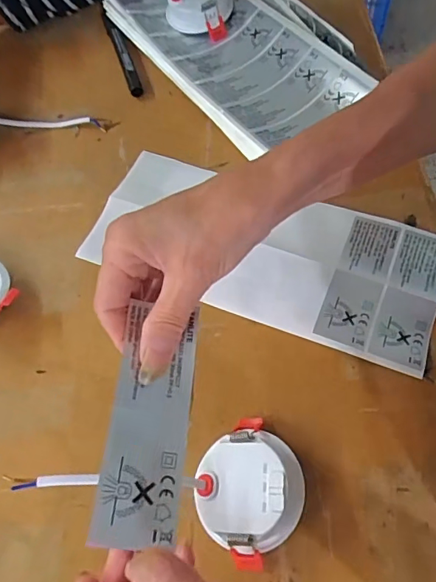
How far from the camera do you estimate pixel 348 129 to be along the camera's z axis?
270 mm

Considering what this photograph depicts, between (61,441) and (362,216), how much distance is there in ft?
0.976

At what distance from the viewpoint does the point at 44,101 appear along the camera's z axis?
50.2 cm

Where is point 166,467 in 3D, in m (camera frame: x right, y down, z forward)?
(-0.025, 0.085, 0.232)

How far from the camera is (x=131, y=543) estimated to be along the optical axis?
0.697 feet

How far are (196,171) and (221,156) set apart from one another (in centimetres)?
2.9

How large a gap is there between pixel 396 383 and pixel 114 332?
20.8 centimetres

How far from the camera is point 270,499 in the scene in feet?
0.943

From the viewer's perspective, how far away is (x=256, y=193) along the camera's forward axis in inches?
9.31

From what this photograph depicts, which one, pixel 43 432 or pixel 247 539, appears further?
pixel 43 432

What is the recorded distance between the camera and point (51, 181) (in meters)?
0.453

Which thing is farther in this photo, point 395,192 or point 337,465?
point 395,192

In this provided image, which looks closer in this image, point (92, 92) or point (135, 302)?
point (135, 302)

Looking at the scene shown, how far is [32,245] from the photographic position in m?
0.425

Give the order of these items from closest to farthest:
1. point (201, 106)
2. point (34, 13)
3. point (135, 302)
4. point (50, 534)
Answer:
1. point (135, 302)
2. point (50, 534)
3. point (201, 106)
4. point (34, 13)

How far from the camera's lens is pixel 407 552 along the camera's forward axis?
0.976 feet

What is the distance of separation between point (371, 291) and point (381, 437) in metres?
0.110

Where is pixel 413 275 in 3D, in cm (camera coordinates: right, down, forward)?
(15.9, -1.3, 37.5)

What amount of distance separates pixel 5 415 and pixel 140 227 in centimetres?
20.9

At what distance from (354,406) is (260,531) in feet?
0.357

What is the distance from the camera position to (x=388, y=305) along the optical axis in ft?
1.193

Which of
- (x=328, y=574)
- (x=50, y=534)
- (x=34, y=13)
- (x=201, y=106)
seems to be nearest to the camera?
(x=328, y=574)

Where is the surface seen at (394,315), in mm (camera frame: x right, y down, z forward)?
(137, 19, 361)
